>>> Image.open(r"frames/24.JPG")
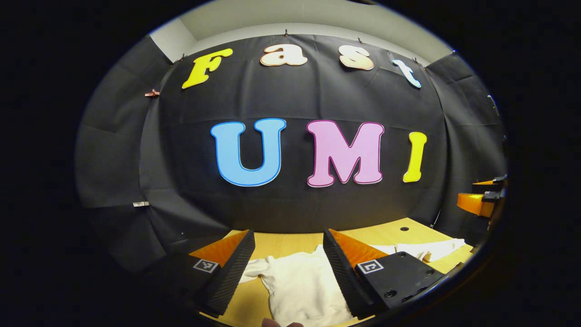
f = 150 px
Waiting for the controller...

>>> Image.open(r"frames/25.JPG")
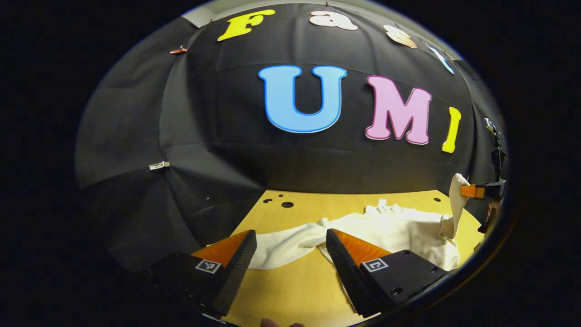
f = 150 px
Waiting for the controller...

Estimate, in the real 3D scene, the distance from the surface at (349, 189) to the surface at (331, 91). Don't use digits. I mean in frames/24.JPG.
Twenty inches.
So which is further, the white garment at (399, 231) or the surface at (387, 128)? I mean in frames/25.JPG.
The surface at (387, 128).
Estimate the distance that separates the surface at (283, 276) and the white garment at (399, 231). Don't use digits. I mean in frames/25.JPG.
Sixteen inches.
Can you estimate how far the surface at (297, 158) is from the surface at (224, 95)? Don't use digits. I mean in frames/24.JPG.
Nineteen inches.
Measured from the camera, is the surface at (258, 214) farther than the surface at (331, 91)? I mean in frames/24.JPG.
Yes.
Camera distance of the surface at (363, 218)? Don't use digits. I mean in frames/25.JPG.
Nineteen inches.
